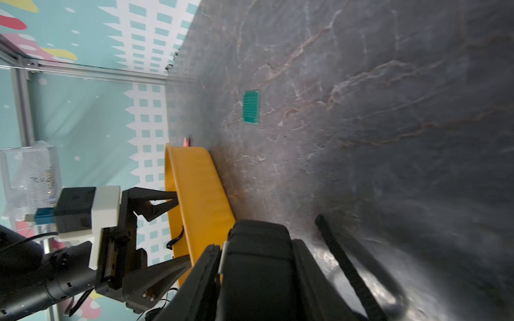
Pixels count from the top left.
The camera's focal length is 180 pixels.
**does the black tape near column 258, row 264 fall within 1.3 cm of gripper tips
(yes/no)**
No.

